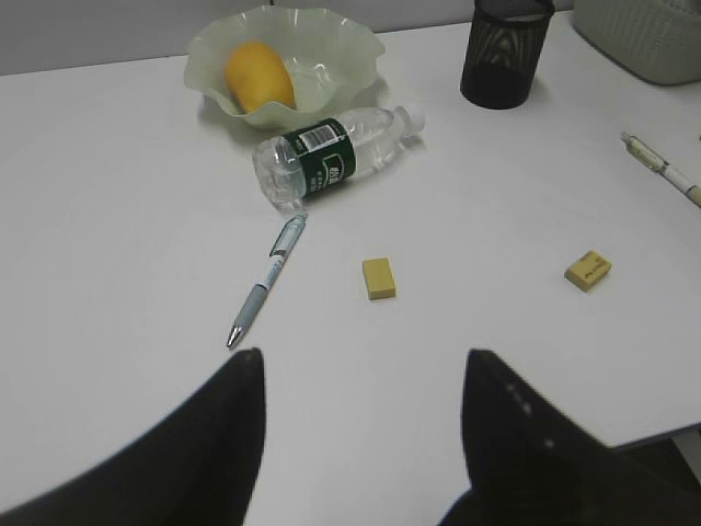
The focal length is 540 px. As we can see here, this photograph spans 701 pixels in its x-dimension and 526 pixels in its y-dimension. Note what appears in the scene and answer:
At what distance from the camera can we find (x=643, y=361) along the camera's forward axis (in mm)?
393

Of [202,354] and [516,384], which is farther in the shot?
[202,354]

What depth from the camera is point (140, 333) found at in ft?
1.33

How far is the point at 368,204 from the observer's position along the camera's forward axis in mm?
499

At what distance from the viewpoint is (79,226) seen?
477 millimetres

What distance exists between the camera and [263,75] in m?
0.55

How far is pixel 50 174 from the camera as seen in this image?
0.52 m

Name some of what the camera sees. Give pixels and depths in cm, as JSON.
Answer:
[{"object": "pen", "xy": [266, 279], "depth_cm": 42.8}]

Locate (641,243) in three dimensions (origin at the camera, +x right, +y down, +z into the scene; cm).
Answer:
(25.1, 0.0, 46.9)

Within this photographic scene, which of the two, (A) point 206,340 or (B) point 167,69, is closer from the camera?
(A) point 206,340

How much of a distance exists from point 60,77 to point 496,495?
69.3 centimetres

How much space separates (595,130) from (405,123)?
21.0 centimetres

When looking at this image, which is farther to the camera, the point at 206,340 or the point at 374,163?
the point at 374,163

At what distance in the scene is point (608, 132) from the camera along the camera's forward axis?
1.880 ft

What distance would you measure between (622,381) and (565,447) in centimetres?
34.9

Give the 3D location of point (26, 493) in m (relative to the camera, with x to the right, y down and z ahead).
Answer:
(-0.195, 0.151, 0.327)

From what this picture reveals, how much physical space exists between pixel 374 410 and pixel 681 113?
0.49 meters

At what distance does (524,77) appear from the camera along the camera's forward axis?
57.5cm
